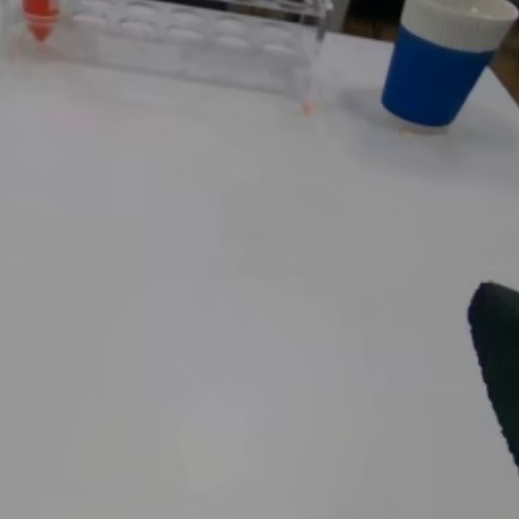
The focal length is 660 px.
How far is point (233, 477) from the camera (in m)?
0.262
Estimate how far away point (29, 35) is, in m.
0.521
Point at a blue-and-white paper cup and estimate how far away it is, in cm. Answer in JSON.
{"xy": [458, 17], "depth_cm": 44.2}
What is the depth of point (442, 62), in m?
0.466
